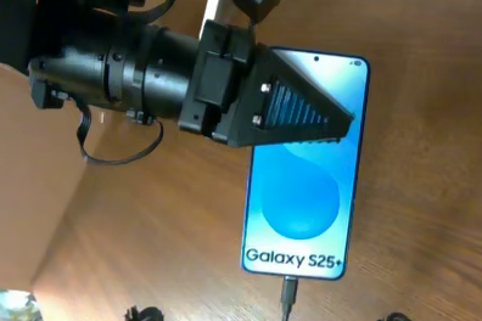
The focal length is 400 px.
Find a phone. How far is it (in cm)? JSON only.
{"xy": [302, 178], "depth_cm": 27.7}
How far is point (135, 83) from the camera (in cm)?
24.0
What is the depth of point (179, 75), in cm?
23.9
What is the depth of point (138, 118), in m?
0.26
